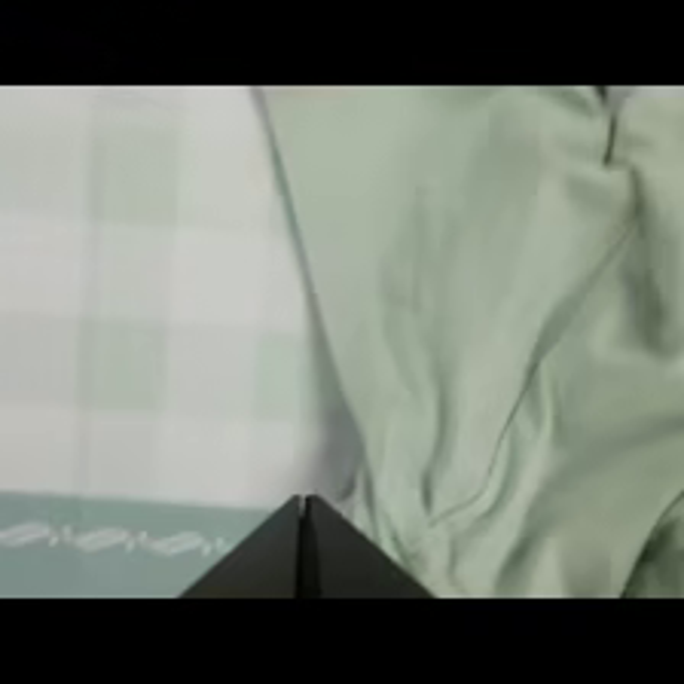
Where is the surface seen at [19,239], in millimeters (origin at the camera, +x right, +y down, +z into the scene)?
(-125, -63, 317)

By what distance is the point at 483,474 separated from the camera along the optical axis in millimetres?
340

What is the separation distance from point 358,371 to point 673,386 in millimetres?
152

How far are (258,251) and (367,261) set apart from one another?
0.051 m

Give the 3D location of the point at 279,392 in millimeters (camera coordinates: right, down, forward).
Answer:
(-8, 6, 333)

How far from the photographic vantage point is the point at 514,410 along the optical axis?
1.109 feet

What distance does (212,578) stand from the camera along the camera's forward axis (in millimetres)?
138

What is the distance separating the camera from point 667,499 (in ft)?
1.133

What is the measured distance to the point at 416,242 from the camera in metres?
0.324

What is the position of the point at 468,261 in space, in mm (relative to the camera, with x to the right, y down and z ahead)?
(80, -56, 327)

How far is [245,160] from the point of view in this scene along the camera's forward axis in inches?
12.45

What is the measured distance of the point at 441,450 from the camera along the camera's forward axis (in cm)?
33.8

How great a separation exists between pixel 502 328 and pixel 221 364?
13.4 cm

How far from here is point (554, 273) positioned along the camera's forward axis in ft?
1.077

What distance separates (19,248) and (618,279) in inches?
10.89

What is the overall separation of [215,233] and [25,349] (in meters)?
0.103

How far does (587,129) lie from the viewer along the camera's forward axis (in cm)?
31.2

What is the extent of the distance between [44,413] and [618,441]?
0.906ft
